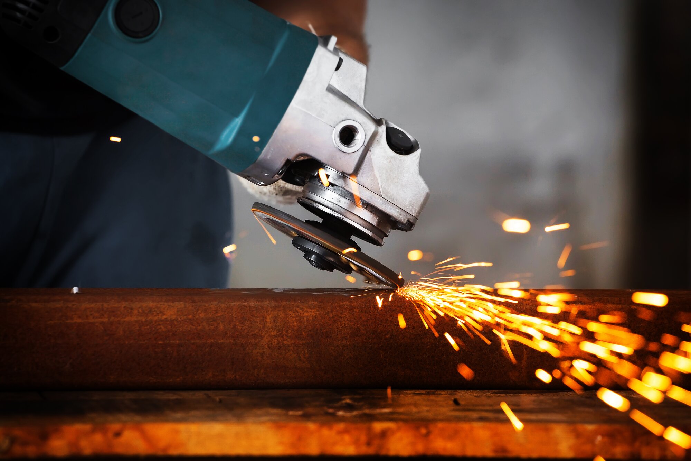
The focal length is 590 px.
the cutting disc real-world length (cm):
10
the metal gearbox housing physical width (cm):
9
